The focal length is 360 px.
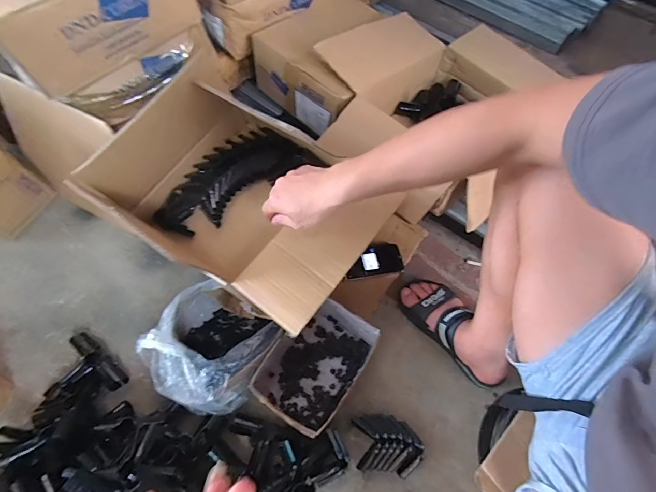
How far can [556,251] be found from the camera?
17.99 inches

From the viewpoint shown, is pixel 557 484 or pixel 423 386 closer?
pixel 557 484

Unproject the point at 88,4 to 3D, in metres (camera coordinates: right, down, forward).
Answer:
(-0.382, -0.386, 0.587)

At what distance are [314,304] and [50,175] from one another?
708mm

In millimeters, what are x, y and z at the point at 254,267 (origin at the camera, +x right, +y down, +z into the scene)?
(-119, 35, 594)

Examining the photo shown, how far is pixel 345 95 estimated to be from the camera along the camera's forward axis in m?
0.74

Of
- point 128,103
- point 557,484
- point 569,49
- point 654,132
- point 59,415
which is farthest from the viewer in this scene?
point 569,49

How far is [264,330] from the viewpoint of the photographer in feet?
2.09

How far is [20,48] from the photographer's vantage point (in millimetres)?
568

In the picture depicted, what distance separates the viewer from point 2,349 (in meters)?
0.70

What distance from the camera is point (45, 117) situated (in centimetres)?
73.8

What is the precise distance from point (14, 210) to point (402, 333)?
0.88m

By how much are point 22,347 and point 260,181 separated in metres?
0.55

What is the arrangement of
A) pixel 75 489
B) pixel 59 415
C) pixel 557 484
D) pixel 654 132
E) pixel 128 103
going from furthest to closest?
pixel 128 103 > pixel 59 415 > pixel 75 489 > pixel 557 484 > pixel 654 132

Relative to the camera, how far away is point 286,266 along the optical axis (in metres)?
0.59

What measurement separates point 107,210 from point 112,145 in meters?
0.15

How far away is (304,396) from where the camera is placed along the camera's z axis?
26.61 inches

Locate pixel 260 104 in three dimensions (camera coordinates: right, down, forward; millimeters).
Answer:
(-176, -374, 956)

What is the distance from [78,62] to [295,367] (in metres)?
0.66

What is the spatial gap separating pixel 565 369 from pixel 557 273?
123 mm

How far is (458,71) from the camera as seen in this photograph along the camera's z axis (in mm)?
893

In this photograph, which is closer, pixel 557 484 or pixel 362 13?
pixel 557 484

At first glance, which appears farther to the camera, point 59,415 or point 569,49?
point 569,49
